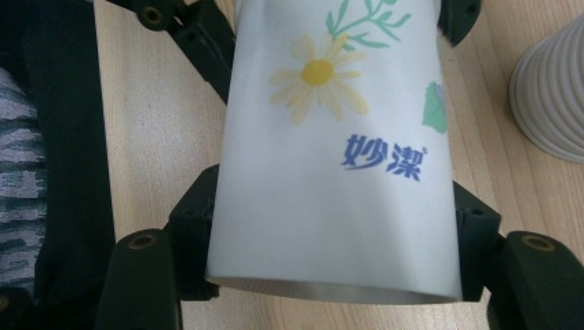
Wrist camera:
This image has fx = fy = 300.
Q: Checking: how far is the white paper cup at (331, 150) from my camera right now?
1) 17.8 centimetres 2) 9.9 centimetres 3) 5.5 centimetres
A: 3) 5.5 centimetres
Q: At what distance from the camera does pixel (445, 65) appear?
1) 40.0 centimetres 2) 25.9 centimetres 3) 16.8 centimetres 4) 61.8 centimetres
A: 3) 16.8 centimetres
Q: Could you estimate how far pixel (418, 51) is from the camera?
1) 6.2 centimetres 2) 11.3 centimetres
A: 1) 6.2 centimetres
